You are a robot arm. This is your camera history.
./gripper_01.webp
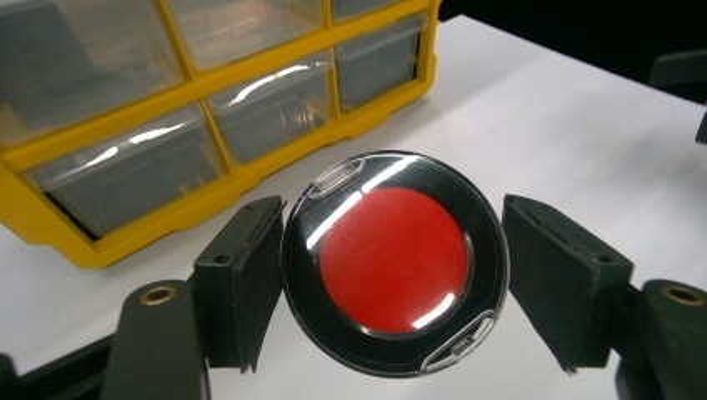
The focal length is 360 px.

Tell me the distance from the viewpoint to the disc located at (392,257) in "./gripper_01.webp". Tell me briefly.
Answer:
7.9 cm, roughly.
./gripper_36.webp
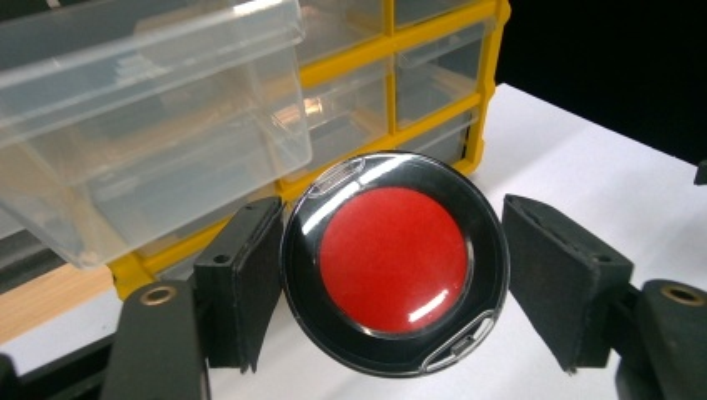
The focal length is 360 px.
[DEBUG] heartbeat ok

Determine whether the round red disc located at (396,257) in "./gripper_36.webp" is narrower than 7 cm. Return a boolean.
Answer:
True
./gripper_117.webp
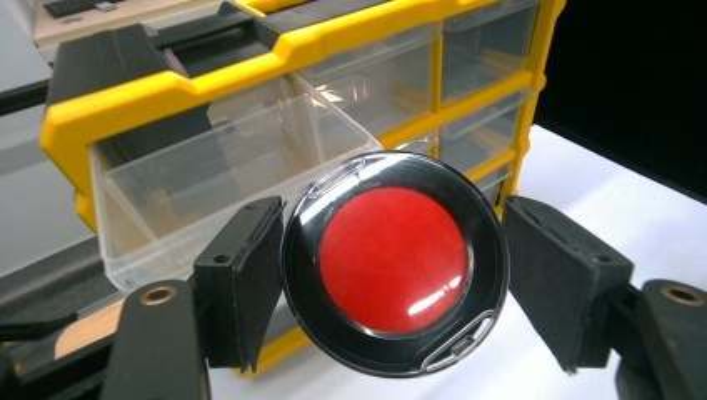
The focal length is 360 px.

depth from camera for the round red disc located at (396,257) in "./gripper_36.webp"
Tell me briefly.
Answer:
Around 7.9 cm.
